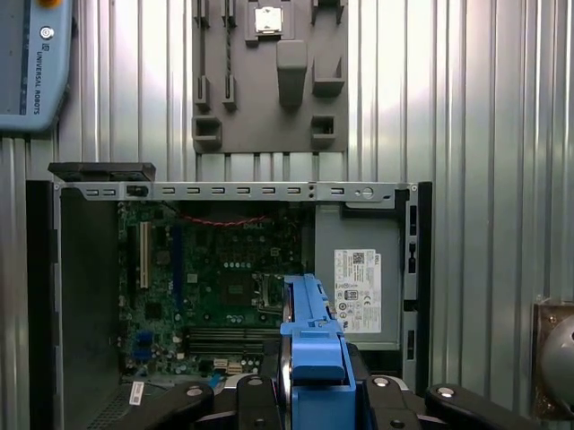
The camera is separated from the teach pendant at (31,64) by 443 millimetres.
The motherboard at (205,287) sits 466 millimetres from the camera.
Straight-line distance, the teach pendant at (31,64) to point (395,216): 478 millimetres.
Point (427,226) lies at roughly 309 millimetres from the camera.
The vector from point (399,38) to the motherboard at (205,287) has a length of 420 millimetres.
The range from the camera to point (395,216) is 319 millimetres.
Point (411,130) appears at a camera distance of 474 millimetres.
